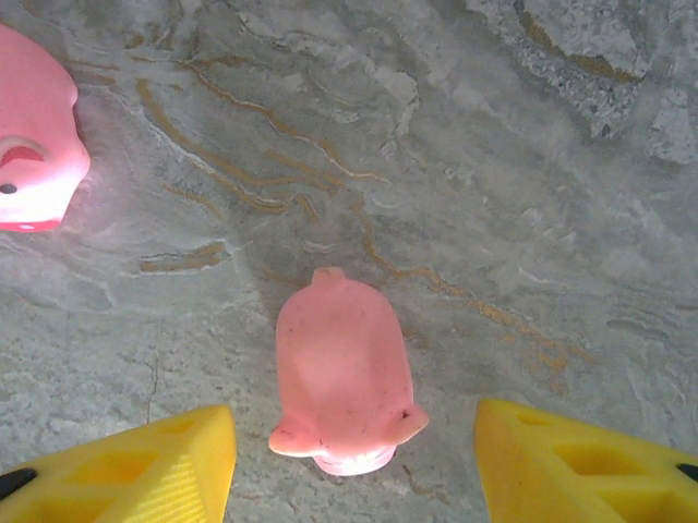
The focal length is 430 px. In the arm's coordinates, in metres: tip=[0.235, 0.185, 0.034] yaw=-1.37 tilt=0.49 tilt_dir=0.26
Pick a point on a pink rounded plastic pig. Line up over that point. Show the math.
Pink rounded plastic pig: at (344, 365)
Going straight down, the gripper lands at: (355, 423)
Gap right in the picture ≈ -0.002 m
Gap up in the picture ≈ 0.014 m
Picture right, in the arm's axes = (cos(yaw), sin(yaw)) = (cos(-1.37), sin(-1.37)) = (0.199, -0.980)
Picture up, in the arm's axes = (-sin(yaw), cos(yaw)) = (0.980, 0.199)
Move = gap right · picture right + gap up · picture up = -0.002 · (0.199, -0.980) + 0.014 · (0.980, 0.199) = (0.013, 0.005) m
Goal = tip + move = (0.235, 0.185) + (0.013, 0.005) = (0.248, 0.190) m
Length of the move = √(0.013² + 0.005²) = 0.014 m
Lined up to begin with (within 0.02 m)? 0.014 < 0.02, so yes
